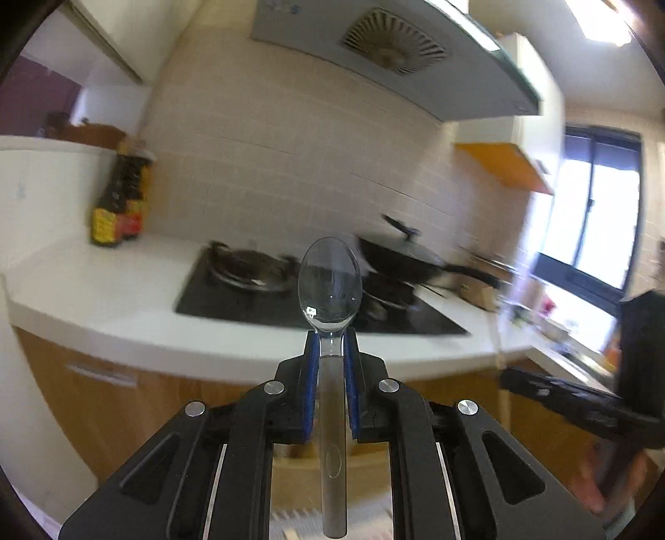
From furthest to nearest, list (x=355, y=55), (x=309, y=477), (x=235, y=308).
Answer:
(x=355, y=55)
(x=235, y=308)
(x=309, y=477)

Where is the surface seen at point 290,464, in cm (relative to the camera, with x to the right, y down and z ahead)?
(-3.4, 15.4, 16.4)

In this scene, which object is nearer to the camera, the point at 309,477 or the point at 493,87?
the point at 309,477

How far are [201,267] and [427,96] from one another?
0.996m

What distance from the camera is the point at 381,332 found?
527 millimetres

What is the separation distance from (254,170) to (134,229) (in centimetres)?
43.7

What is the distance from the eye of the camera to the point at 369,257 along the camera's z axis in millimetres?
712

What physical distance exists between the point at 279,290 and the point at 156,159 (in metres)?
0.638

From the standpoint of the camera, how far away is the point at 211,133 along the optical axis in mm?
685

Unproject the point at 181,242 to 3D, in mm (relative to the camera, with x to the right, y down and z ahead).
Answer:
(-483, -104, 711)

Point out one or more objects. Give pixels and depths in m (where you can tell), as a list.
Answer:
- steel spoon (329, 283)
- counter (104, 291)
- lidded wok (399, 258): 0.642 m
- hob (249, 299): 0.488 m

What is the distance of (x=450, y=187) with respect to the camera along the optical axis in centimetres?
106.8

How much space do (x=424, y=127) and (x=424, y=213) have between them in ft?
1.282

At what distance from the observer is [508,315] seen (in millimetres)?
1107

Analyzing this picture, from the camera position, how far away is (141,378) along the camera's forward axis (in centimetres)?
29.3

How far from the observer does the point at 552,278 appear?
1.133 meters

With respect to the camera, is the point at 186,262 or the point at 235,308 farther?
the point at 186,262

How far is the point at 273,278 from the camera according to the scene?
60.3cm
